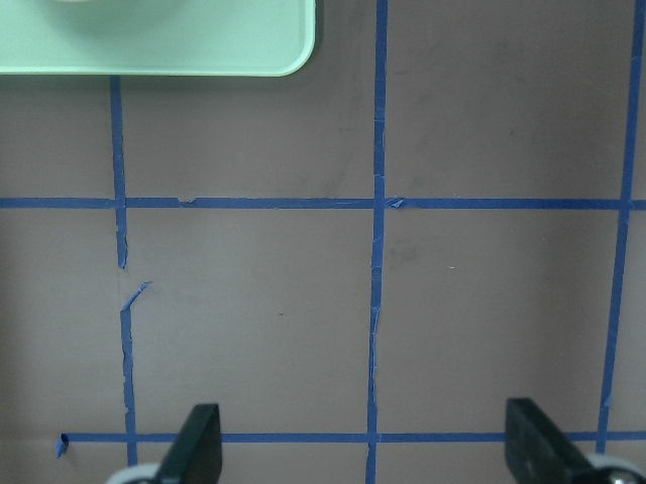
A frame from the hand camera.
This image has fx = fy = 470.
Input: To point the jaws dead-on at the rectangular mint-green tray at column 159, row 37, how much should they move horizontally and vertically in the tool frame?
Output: left 16.0 cm, up 21.2 cm
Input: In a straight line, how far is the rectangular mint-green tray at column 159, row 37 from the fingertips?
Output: 38.3 cm
